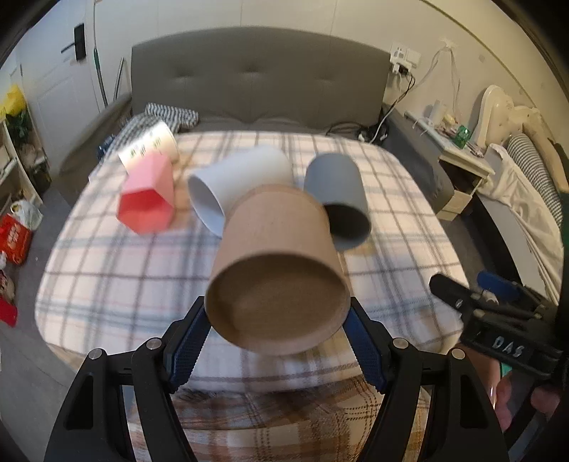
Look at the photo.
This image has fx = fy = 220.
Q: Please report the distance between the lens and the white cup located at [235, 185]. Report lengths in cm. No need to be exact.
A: 19 centimeters
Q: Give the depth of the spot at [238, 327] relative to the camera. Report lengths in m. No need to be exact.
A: 0.11 meters
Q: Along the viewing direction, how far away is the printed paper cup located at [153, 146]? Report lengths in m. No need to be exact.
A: 0.25 meters
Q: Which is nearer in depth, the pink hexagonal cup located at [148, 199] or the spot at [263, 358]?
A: The spot at [263, 358]
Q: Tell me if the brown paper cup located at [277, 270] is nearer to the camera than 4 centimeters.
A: No
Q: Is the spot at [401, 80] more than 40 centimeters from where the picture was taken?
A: Yes
